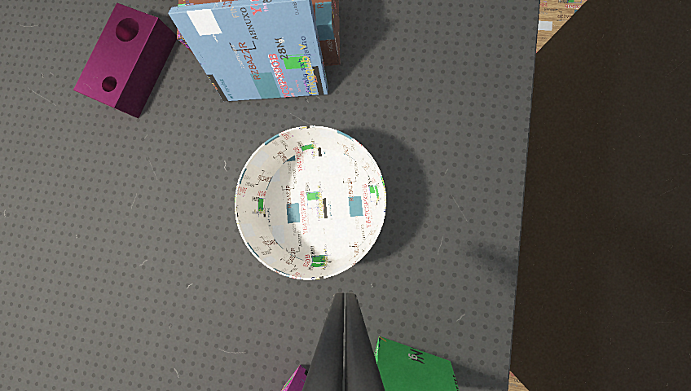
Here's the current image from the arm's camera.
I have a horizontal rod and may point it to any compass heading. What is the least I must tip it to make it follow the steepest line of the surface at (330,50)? 90°.
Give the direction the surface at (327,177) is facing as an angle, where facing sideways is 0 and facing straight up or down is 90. 90°.
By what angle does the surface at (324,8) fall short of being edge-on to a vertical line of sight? 90°.
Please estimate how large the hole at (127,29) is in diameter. 2.4cm.
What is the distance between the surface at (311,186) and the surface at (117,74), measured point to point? 20.6cm.
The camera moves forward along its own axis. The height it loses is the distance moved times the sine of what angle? 82°.
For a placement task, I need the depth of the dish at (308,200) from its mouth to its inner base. 4.2cm.
